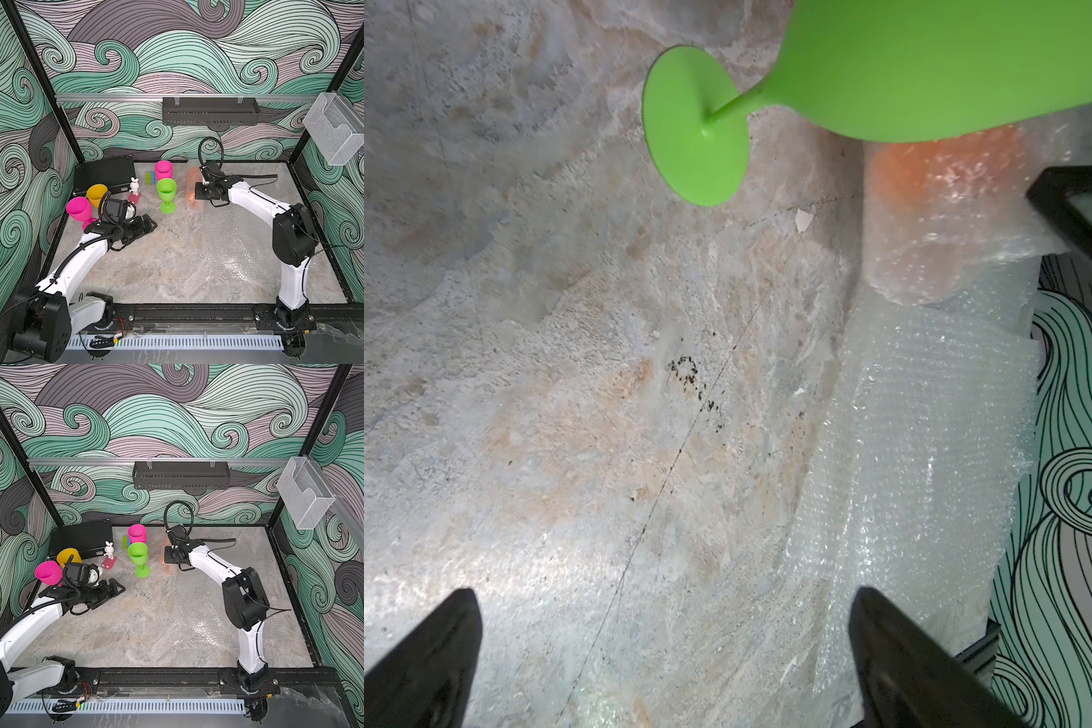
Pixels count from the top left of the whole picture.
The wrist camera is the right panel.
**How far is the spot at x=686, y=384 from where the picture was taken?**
approx. 23.0 centimeters

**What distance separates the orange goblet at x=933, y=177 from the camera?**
approx. 26.3 centimeters

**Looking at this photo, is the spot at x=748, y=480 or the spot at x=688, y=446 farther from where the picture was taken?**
the spot at x=748, y=480

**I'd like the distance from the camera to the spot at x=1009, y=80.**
approx. 11.7 centimeters

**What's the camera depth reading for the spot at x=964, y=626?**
approx. 59.1 centimeters

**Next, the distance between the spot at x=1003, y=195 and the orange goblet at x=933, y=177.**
approx. 3.8 centimeters

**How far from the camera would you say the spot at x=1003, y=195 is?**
approx. 26.0 centimeters

